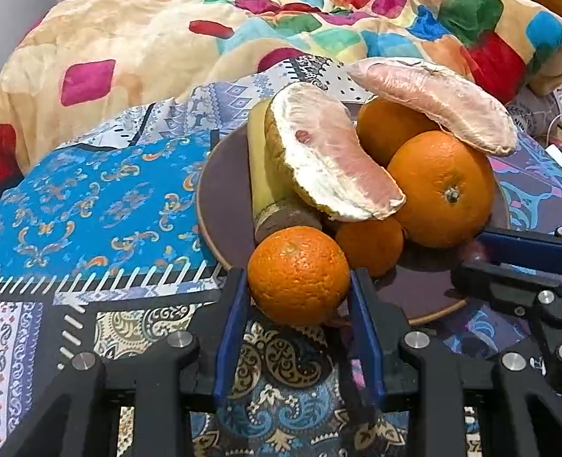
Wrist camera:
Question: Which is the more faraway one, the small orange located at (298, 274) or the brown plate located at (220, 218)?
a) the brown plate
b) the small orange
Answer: a) the brown plate

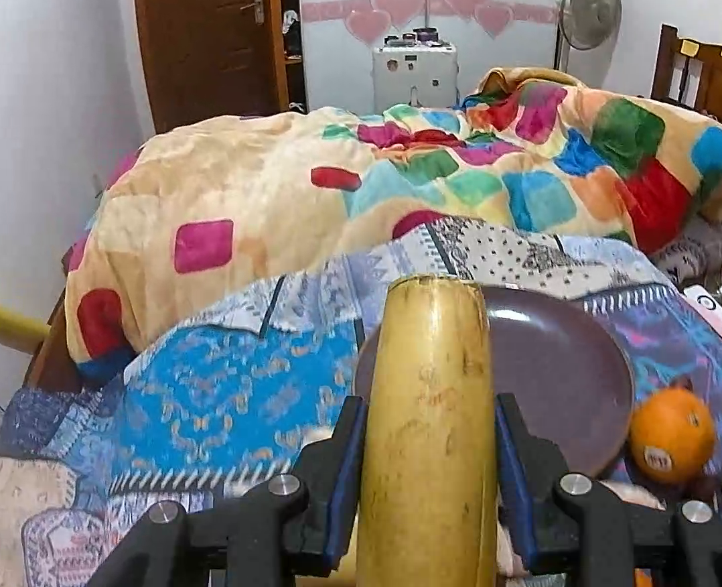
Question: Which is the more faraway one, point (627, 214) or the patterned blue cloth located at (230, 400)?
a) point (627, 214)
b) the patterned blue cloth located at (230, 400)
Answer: a) point (627, 214)

